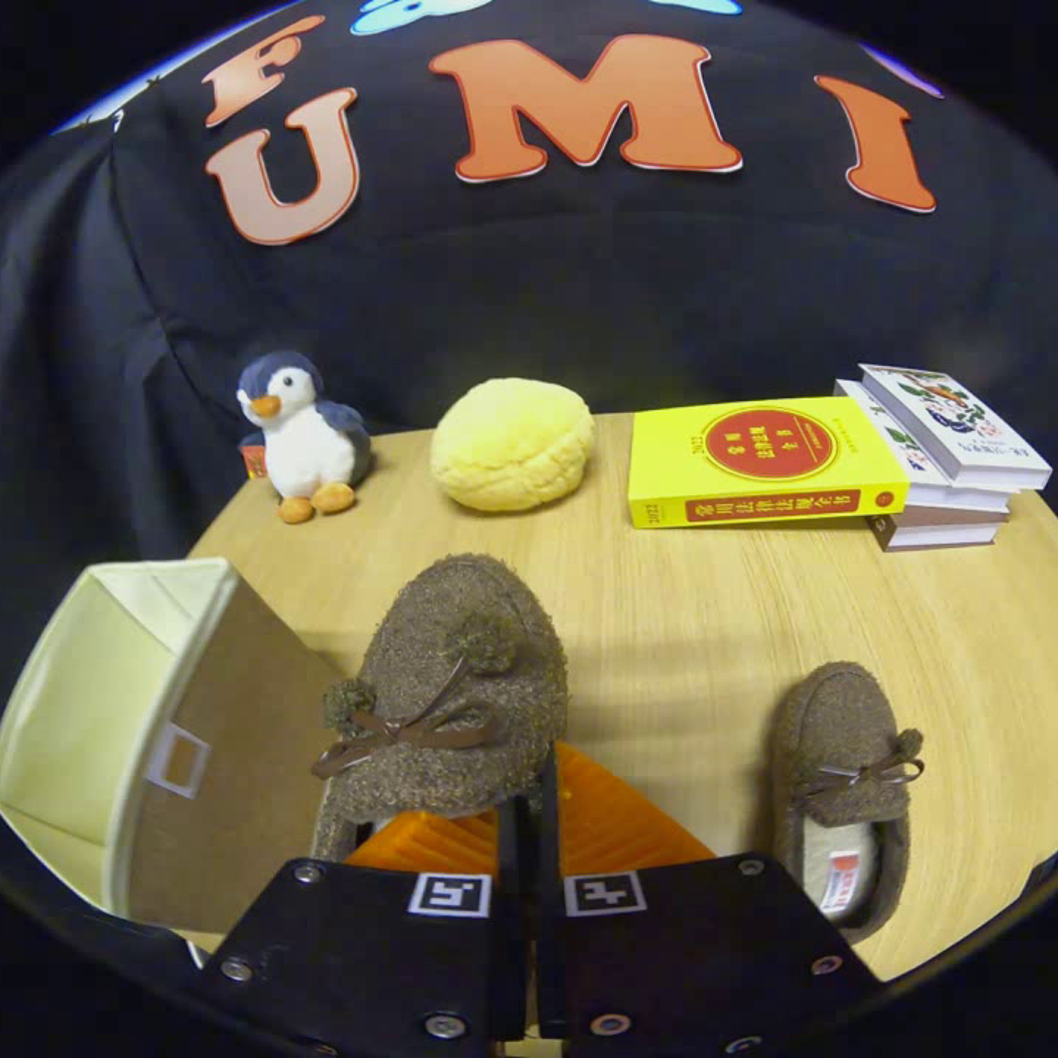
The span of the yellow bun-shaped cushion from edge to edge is 6 inches.
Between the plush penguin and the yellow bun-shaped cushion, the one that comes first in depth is the yellow bun-shaped cushion.
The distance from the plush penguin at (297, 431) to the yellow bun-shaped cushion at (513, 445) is 11 inches.
